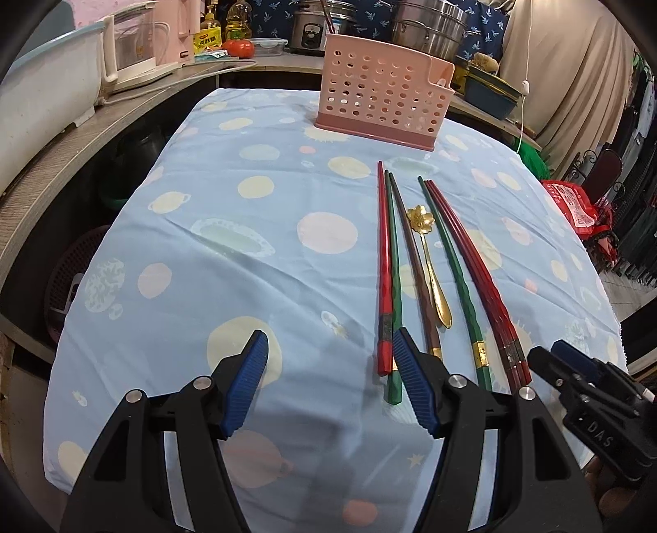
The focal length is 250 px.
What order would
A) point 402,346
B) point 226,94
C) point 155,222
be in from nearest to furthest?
point 402,346
point 155,222
point 226,94

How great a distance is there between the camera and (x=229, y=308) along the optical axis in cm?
14.9

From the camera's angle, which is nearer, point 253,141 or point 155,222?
point 155,222

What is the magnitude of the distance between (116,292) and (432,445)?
0.24m

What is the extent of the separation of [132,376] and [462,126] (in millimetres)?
692

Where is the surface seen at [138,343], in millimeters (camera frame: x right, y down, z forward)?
(-122, 50, 123)

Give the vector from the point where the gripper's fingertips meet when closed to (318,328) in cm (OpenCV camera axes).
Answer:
(-0.6, 0.3, 2.0)

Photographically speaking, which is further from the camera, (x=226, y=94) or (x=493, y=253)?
(x=226, y=94)

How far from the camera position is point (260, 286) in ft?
0.53

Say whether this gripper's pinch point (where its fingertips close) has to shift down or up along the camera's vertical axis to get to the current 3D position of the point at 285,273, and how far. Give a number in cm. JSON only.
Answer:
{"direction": "up", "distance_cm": 3.0}

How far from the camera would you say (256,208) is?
0.21m

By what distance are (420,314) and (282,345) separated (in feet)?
0.31

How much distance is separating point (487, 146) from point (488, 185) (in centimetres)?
21.9

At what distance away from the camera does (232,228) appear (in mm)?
189

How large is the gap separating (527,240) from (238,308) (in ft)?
1.05

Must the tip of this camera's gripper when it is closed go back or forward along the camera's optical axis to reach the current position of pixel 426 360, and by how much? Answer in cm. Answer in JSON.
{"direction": "back", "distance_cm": 4.2}

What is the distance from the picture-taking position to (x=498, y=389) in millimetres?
134

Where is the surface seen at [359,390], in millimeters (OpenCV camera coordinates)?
(18, 70, 130)

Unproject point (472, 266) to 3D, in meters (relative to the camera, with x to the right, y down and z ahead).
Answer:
(0.126, 0.000, 0.196)

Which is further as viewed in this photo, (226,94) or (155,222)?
(226,94)

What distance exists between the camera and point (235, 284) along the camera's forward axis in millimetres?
160

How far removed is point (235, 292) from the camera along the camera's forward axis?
156 millimetres

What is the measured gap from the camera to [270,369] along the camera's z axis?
0.430ft

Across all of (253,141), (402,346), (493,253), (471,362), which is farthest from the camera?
(253,141)

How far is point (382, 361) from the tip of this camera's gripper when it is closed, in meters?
0.04

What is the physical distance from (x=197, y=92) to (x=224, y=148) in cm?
39.8

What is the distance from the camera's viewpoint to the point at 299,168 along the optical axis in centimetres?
24.9
